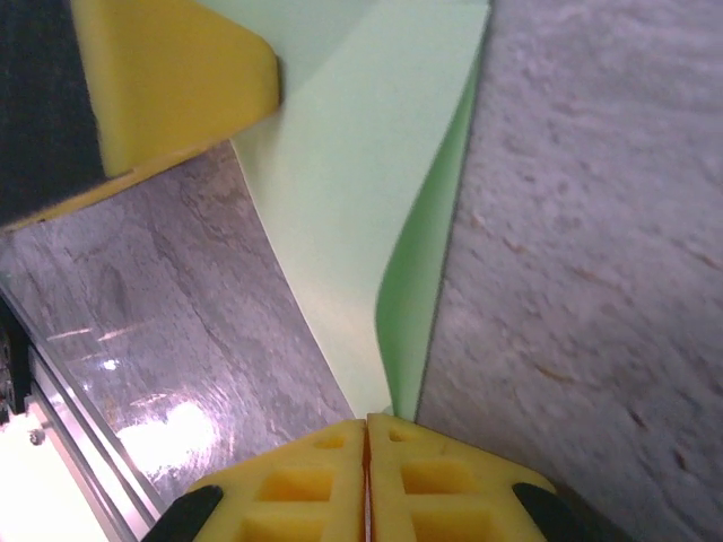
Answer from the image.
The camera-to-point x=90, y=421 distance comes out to 0.233 meters.
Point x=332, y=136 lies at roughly 0.091 meters from the camera.
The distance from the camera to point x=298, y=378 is 0.111 meters.
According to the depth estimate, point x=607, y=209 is 0.061 meters from the camera.
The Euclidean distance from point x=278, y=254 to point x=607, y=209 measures 0.072 meters.
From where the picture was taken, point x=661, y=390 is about 0.060 meters away.
